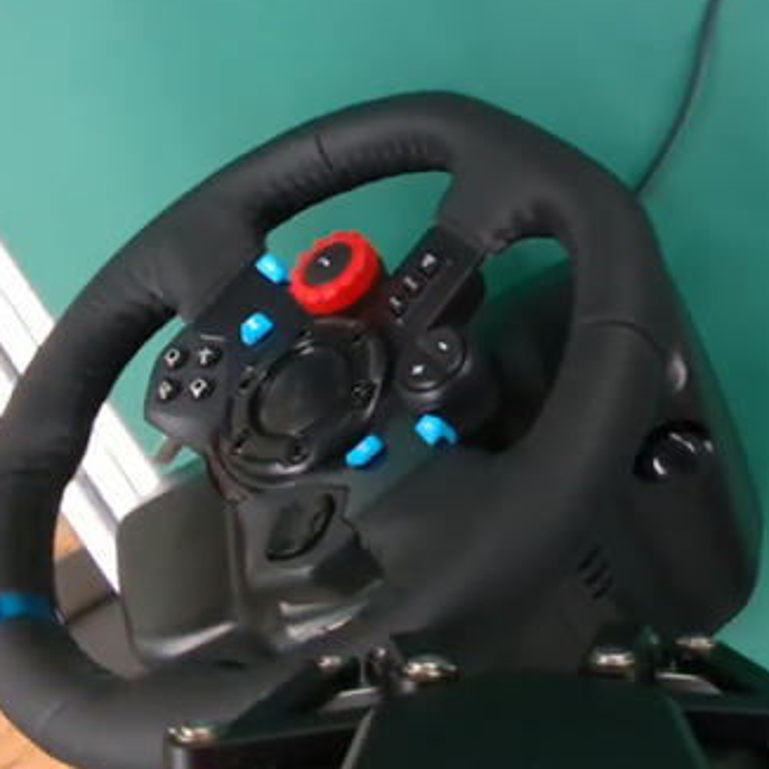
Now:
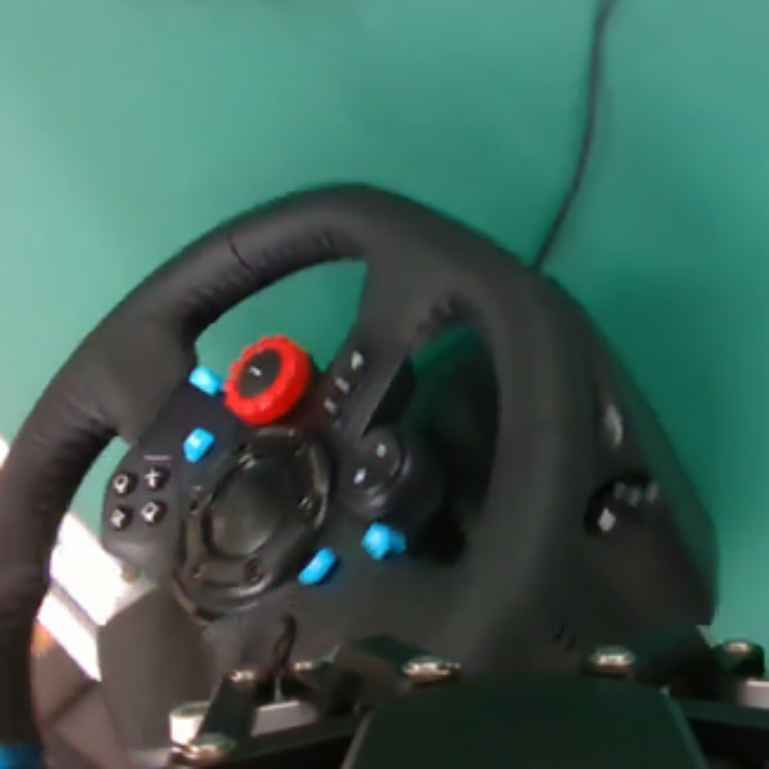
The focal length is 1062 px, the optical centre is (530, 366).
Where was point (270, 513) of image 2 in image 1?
[319, 399]
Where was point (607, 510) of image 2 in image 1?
[659, 457]
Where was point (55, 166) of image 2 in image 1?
[152, 56]
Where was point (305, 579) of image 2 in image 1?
[350, 460]
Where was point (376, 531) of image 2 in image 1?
[427, 421]
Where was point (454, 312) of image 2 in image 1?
[537, 218]
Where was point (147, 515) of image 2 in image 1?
[194, 390]
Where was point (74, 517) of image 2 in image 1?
[111, 406]
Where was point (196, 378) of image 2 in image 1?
[263, 265]
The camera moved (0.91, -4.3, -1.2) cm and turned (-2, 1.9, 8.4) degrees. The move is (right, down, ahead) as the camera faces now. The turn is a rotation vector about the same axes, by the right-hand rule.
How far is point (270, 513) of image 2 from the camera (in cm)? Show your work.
Match in image 1: (319, 399)
Lens distortion: small
Corrected for the turn = (319, 399) rotated by (2, -1.9, -8.4) degrees = (287, 395)
Disparity in y = 395 - 513 = -118 px
Pixels from centre = 395 - 366 = 29 px
Depth = (focal length * move down - pixels from centre * move ahead) / disparity = (1062 * (-4.3) - 29 * (-1.2)) / (-118) = (-4566.6 - (-34.8)) / (-118) = -4531.8 / (-118) = 38.4 cm
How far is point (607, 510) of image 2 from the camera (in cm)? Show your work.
Match in image 1: (659, 457)
Lens distortion: small
Corrected for the turn = (659, 457) rotated by (2, -1.9, -8.4) degrees = (632, 403)
Disparity in y = 403 - 510 = -107 px
Pixels from centre = 403 - 366 = 37 px
Depth = (focal length * move down - pixels from centre * move ahead) / disparity = (1062 * (-4.3) - 37 * (-1.2)) / (-107) = (-4566.6 - (-44.4)) / (-107) = -4522.2 / (-107) = 42.3 cm
